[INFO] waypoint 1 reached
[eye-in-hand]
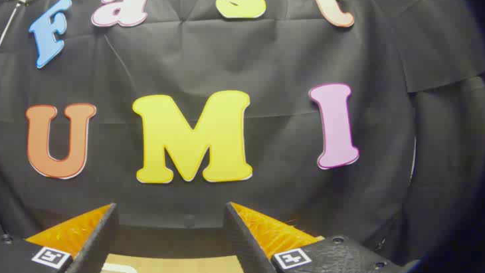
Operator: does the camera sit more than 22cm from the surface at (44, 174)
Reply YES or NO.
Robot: YES
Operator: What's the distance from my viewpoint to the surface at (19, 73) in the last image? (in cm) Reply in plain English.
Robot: It's 44.7cm away.
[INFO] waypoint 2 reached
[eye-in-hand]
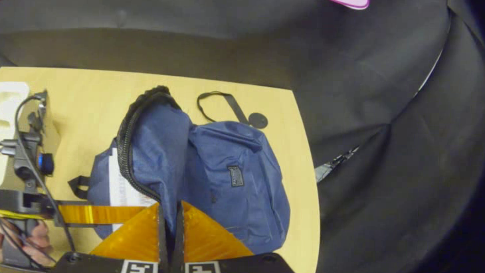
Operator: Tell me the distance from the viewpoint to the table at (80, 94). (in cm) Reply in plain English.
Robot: About 45.2cm.
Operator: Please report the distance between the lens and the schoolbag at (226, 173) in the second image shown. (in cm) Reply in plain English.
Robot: Its depth is about 41.9cm.
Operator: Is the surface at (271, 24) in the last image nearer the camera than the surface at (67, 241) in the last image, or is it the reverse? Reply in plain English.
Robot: The surface at (67, 241) in the last image sits closer.
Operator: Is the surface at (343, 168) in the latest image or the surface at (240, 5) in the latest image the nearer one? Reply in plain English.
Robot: the surface at (240, 5) in the latest image
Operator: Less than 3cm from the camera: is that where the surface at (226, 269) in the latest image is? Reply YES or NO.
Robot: NO
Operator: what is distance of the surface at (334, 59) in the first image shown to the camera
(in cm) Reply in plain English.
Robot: Somewhere near 67.6cm.
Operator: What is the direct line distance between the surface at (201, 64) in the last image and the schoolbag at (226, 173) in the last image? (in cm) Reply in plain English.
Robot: I'd say 33.0cm.
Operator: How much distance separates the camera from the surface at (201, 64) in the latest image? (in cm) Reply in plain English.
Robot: Approximately 53.3cm.
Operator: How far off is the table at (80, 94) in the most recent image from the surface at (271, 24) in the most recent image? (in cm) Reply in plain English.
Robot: The distance is about 54.3cm.
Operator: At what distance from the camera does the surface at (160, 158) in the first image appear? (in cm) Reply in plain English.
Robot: That's 58.5cm.
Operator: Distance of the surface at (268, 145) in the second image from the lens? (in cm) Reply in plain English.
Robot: 46.0cm.
